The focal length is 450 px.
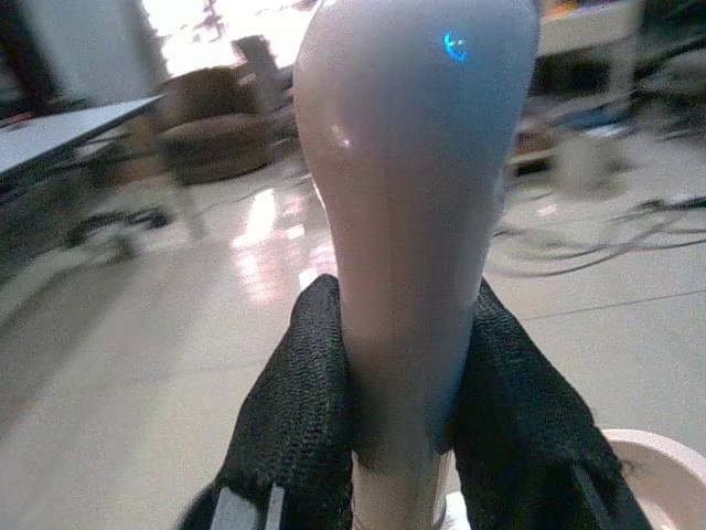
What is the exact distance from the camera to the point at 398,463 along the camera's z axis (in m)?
0.075

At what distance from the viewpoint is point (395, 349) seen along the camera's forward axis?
0.204 ft

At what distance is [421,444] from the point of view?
0.239ft

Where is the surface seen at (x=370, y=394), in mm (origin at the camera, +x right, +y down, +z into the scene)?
(2, 19, 68)

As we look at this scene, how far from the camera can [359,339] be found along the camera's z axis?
0.064 metres

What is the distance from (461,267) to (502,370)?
0.017 metres

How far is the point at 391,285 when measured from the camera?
5.8 centimetres

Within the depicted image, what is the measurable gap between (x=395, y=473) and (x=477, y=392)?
23 mm

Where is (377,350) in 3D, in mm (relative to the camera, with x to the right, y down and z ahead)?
(3, 12, 63)

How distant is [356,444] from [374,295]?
30 millimetres

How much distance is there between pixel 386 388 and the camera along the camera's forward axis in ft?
0.217

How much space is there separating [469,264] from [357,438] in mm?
35

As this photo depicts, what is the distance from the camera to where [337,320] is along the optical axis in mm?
69

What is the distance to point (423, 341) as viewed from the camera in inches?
2.41
